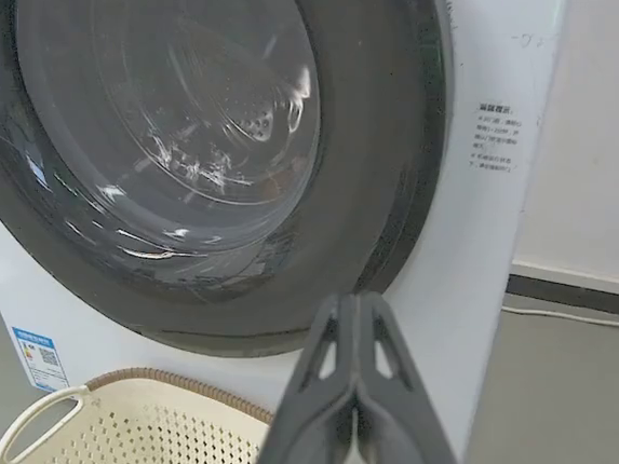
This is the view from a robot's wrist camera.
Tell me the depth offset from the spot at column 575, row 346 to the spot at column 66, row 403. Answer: Approx. -11.4 centimeters.
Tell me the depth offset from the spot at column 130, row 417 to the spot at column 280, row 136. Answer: Approx. -17.2 centimeters.
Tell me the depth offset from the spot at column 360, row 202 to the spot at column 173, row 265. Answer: Approx. 12.3 centimeters.
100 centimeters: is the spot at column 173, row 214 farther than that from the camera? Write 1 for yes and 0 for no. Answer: 0
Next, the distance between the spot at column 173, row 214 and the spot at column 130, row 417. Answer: Approx. 26.7 centimeters.
